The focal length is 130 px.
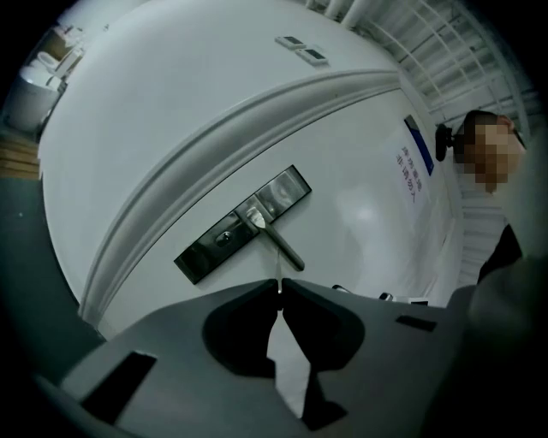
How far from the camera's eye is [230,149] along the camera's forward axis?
9.26 inches

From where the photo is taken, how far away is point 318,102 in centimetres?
26.0

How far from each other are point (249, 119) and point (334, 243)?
33.7 cm

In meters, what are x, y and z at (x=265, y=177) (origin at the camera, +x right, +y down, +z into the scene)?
(-0.022, -0.083, 0.260)

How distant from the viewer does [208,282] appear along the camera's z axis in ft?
0.819

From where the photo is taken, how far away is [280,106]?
23.6 centimetres

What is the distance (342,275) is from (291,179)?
27.4cm

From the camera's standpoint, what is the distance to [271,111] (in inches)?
9.22

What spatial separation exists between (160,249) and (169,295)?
119 millimetres

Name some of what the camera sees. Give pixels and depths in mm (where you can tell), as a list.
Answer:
- paper notice (411, 168)
- lock plate (239, 227): 249 mm
- key (277, 290)

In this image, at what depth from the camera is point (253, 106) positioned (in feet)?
0.725

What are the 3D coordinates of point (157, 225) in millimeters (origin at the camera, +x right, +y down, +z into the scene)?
(-256, 17, 221)

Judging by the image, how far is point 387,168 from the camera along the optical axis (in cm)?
31.5

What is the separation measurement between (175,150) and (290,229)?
0.287m

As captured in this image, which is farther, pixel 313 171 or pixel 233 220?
pixel 313 171

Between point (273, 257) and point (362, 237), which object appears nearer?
point (273, 257)

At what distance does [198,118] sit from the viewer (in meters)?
0.208
